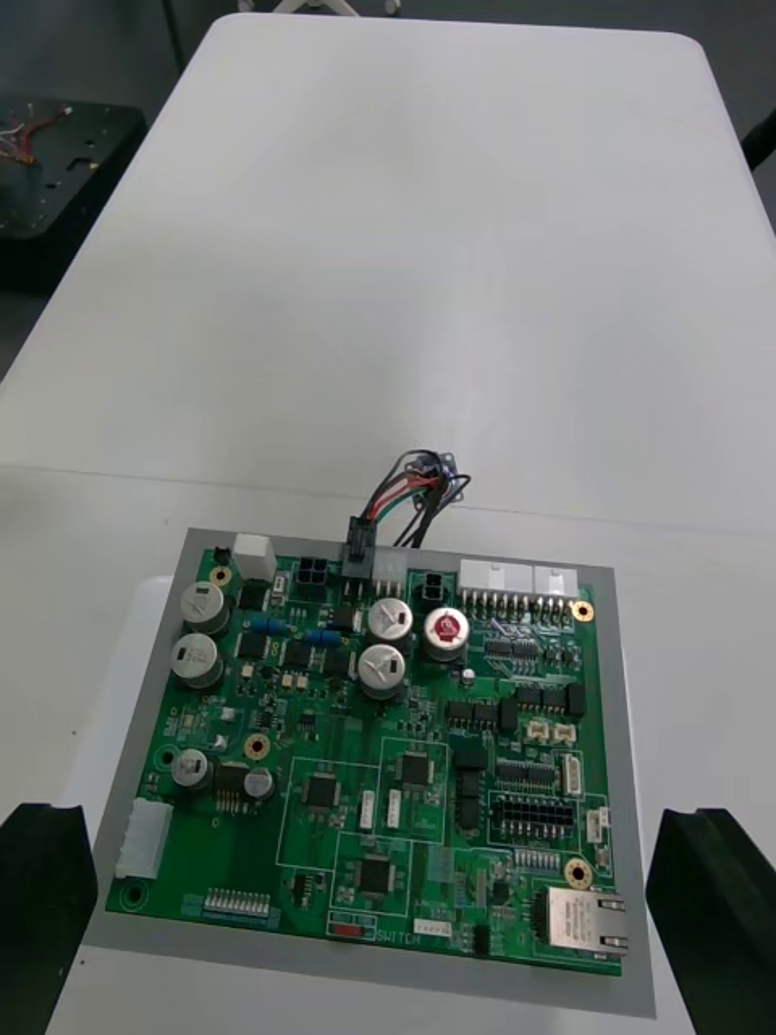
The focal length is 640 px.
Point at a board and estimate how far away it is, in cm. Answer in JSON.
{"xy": [464, 806], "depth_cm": 22.9}
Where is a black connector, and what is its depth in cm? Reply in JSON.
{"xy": [359, 552], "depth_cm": 27.2}
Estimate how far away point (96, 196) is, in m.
1.75
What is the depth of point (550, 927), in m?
0.20
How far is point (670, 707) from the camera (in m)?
0.38
